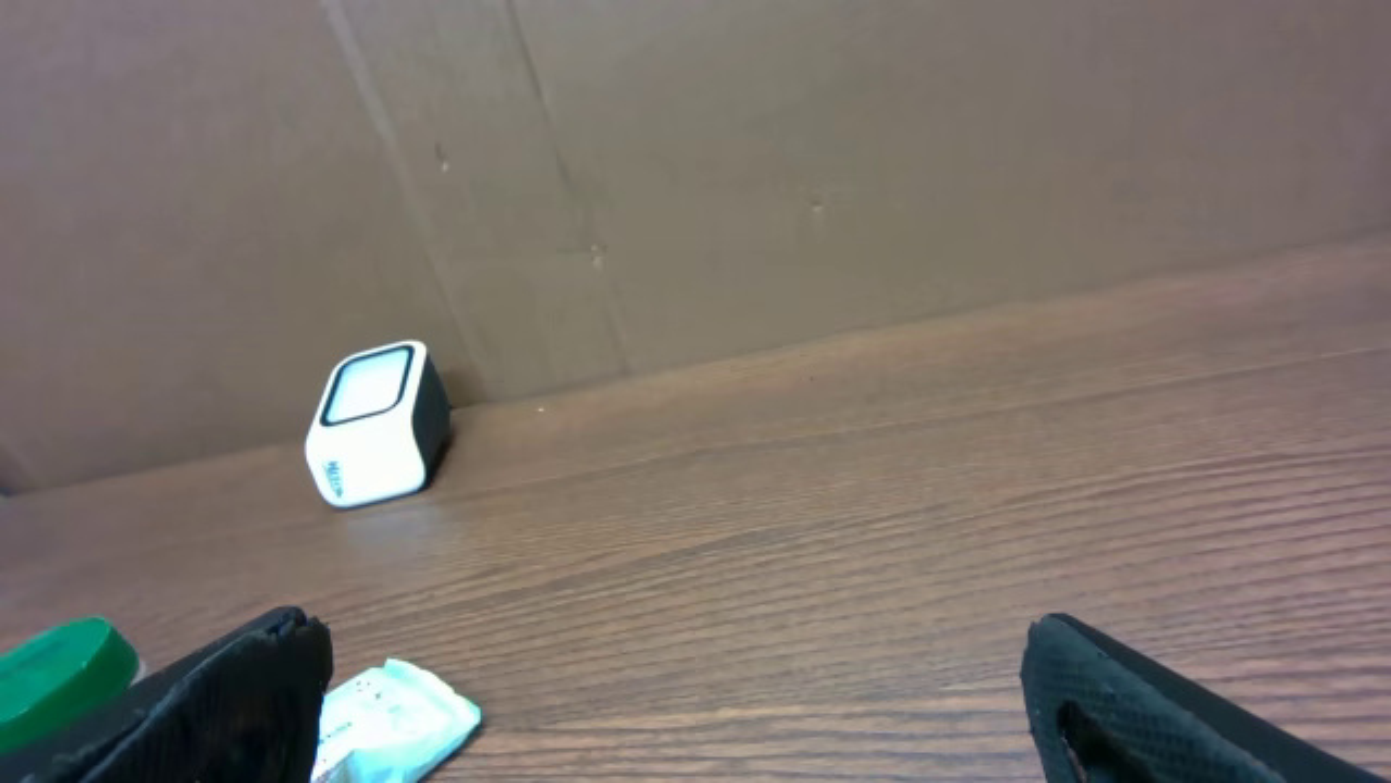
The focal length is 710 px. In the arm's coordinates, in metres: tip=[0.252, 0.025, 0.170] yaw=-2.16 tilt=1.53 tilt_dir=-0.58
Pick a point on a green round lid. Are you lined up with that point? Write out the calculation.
Green round lid: at (70, 670)
Going straight down, the gripper lands: below the picture
Offset right in the picture ≈ -0.310 m
Offset up in the picture ≈ 0.151 m
Picture right, in the arm's axes = (cos(yaw), sin(yaw)) = (cos(-2.16), sin(-2.16)) = (-0.556, -0.831)
Picture up, in the arm's axes = (-sin(yaw), cos(yaw)) = (0.831, -0.556)
Move = offset right · picture right + offset up · picture up = -0.310 · (-0.556, -0.831) + 0.151 · (0.831, -0.556) = (0.298, 0.174) m
Target = tip + move = (0.252, 0.025) + (0.298, 0.174) = (0.550, 0.199) m
Length of the move = √(0.298² + 0.174²) = 0.345 m
Lined up (within 0.02 m)? 0.345 ≥ 0.02, so no
